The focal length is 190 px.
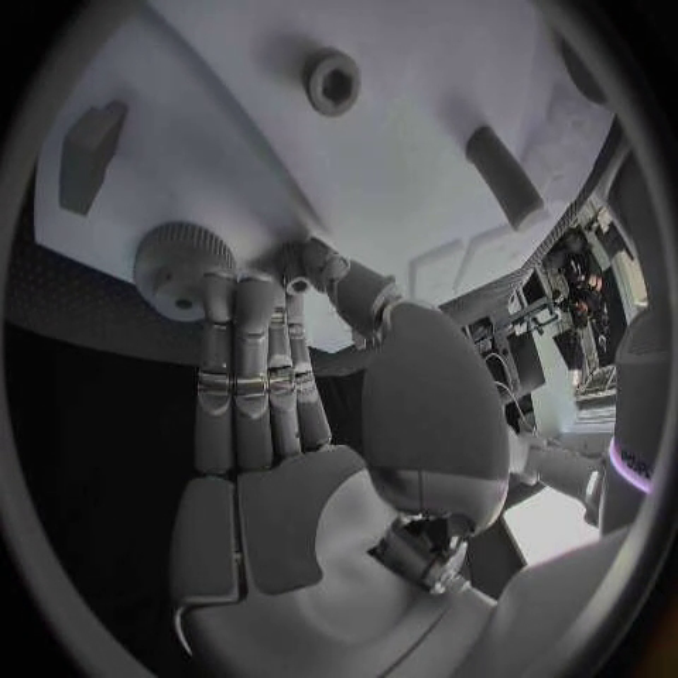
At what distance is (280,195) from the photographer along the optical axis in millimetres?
78

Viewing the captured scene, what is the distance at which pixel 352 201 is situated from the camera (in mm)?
85

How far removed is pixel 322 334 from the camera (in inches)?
10.15

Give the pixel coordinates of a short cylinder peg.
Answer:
(504,175)

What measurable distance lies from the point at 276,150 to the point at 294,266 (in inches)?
2.25

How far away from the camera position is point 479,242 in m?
0.138

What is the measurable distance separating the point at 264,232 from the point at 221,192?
0.102 feet

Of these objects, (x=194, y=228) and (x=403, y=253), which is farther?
(x=403, y=253)

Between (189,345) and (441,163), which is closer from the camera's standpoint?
(441,163)

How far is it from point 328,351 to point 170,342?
0.250 m

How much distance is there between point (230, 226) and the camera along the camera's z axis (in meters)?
0.083

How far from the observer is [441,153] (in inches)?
2.51

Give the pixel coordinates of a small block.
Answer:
(89, 149)

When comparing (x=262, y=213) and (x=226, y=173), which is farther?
(x=262, y=213)

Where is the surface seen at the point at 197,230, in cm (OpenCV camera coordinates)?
(-6.7, -4.2, 7.4)

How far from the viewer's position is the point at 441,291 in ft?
0.722

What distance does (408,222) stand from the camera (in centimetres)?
11.0

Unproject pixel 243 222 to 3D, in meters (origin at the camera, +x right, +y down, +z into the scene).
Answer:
(-0.046, -0.047, 0.084)

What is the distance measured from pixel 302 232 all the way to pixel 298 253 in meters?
0.010
